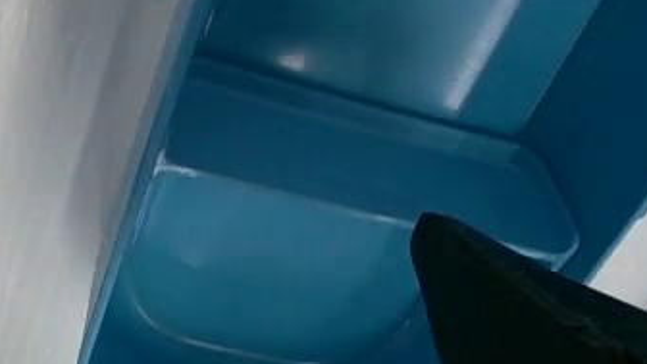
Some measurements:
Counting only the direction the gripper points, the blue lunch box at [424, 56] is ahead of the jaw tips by 4.9 centimeters.
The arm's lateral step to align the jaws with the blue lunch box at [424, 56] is 5.1 centimeters to the right.
